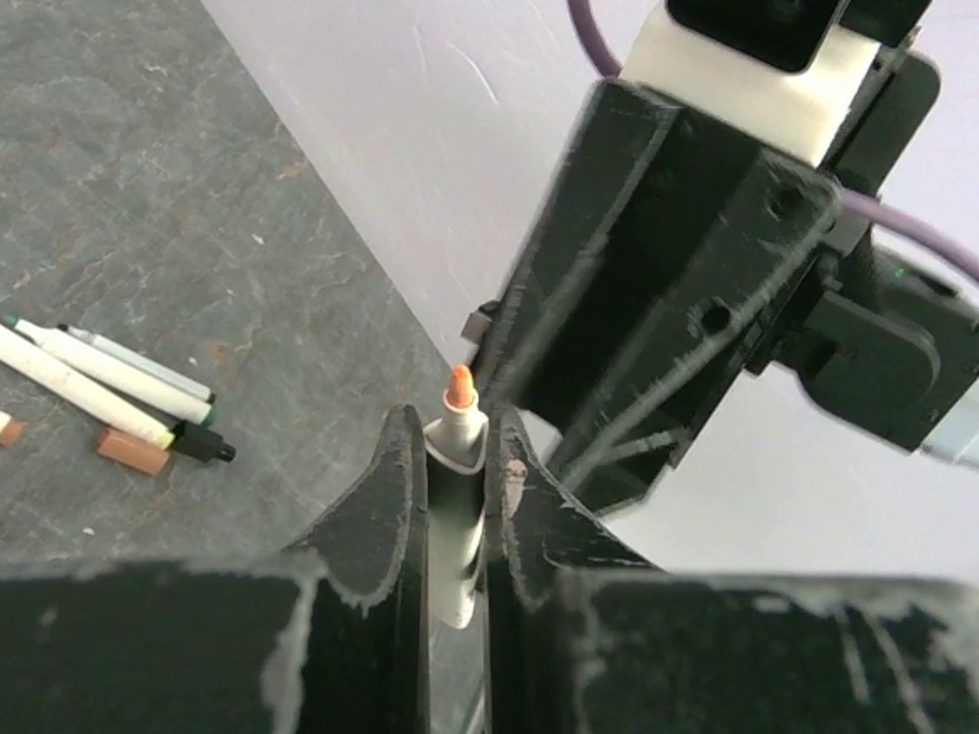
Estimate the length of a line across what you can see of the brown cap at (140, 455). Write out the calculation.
Actual size: about 3.2 cm
Edge pixels: (98, 438), (164, 465)
Size in pixels = sqrt((164 - 98)^2 + (465 - 438)^2) = 71 px
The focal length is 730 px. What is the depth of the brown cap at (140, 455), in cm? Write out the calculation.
Depth = focal length * actual size / size in pixels = 730 * 3.2 / 71 = 32.9 cm
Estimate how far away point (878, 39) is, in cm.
18.0
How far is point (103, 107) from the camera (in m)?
0.462
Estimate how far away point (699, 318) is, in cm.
17.4
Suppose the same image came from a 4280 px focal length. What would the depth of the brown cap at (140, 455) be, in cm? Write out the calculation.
Depth = focal length * actual size / size in pixels = 4280 * 3.2 / 71 = 192.9 cm
